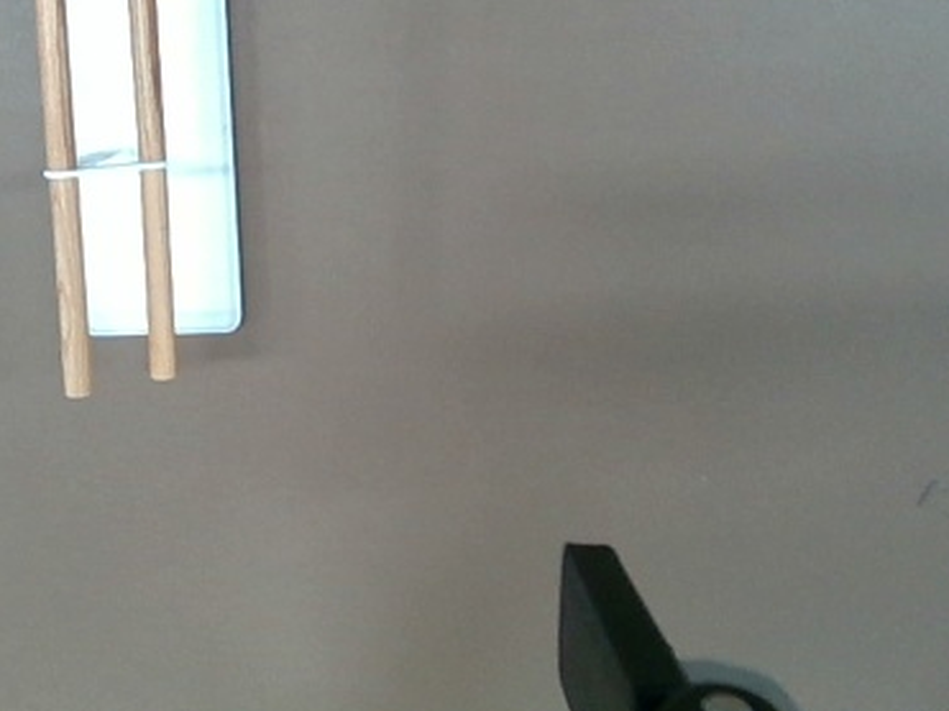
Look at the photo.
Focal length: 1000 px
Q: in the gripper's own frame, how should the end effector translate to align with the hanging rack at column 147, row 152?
Left: 3.5 inches, up: 2.8 inches

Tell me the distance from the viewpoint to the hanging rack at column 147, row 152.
21.1 inches

